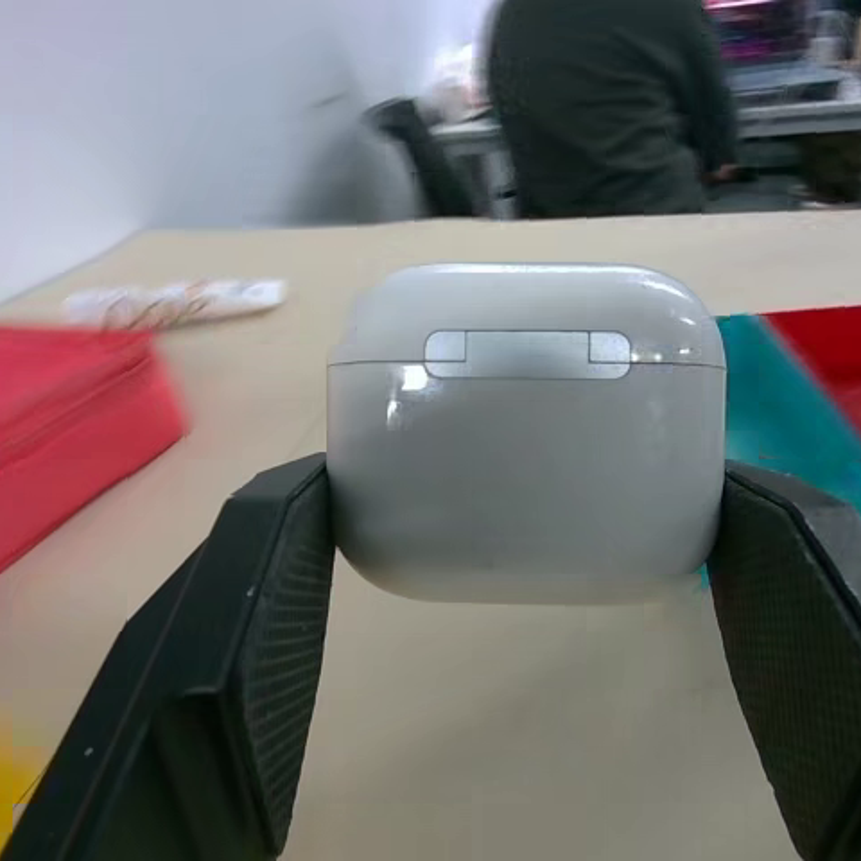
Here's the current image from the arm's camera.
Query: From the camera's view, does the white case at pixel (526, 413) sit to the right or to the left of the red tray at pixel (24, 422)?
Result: right
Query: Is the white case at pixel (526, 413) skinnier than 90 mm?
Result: yes
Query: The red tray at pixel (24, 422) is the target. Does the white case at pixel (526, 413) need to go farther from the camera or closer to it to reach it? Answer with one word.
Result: farther
